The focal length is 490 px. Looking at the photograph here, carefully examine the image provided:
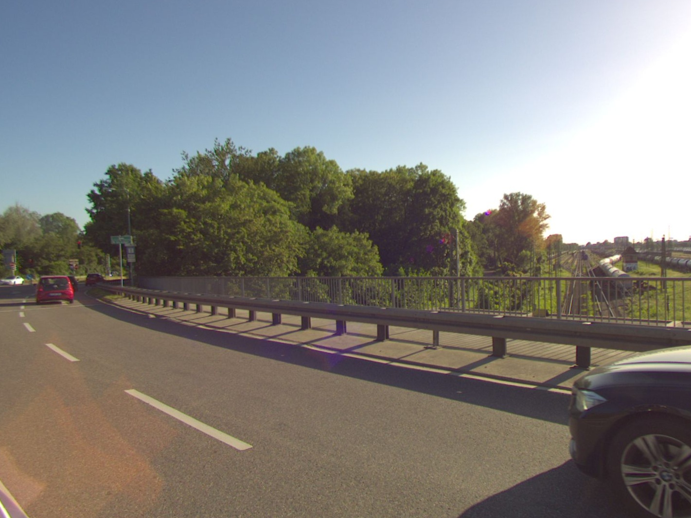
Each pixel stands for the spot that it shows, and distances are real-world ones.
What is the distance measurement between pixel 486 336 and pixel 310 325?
14.2 ft

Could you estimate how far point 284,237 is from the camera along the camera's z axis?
40985 mm

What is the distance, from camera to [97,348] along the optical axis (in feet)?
31.8

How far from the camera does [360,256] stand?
48026 millimetres

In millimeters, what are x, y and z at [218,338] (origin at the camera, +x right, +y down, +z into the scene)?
(-2754, 1691, 10852)

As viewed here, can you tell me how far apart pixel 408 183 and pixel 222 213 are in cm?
3484

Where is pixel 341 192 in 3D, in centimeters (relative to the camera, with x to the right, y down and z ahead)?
(-37, -776, 5850)

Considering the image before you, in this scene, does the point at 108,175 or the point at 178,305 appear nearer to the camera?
the point at 178,305

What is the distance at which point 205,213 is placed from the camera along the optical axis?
42081 millimetres

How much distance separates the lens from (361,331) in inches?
395

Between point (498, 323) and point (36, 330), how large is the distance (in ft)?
38.8

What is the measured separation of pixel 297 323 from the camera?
467 inches

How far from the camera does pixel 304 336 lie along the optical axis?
10250 mm

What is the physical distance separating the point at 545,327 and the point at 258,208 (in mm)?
45051

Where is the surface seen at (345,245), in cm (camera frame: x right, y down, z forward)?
(2, -125, 4719)

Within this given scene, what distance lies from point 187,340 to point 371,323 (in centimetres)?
396

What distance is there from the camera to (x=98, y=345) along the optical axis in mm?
10092

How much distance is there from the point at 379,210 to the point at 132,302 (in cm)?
5033

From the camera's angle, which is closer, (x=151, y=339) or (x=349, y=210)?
(x=151, y=339)

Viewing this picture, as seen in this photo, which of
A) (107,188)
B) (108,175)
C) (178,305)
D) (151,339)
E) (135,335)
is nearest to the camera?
(151,339)

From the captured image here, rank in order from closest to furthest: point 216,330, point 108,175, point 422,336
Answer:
point 422,336, point 216,330, point 108,175

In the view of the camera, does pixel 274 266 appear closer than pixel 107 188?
Yes

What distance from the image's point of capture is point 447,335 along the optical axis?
29.7 ft
